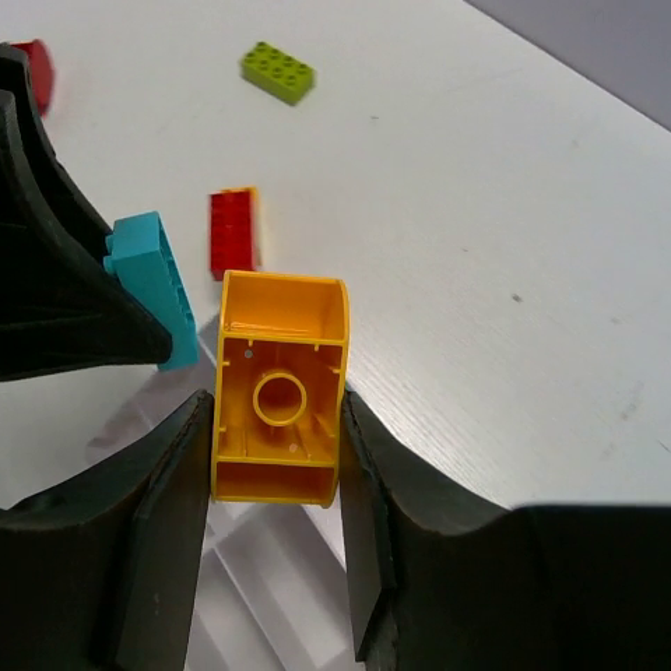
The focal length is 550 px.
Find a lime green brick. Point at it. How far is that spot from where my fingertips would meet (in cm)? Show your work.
Where the fingertips would meet: at (277, 404), depth ≈ 14.9 cm
Lime green brick: at (277, 73), depth ≈ 49.1 cm
Forward = object depth − fingertip depth = 49.1 − 14.9 = 34.2 cm
Right of the fingertips ≈ -1.5 cm
Down from the fingertips ≈ -26.0 cm
Distance = √(forward² + right² + down²) = √(34.2² + (-1.5)² + (-26.0)²) = 43.0 cm
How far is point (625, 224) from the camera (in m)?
0.44
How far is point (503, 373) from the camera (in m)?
0.40
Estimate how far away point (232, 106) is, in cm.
50.6
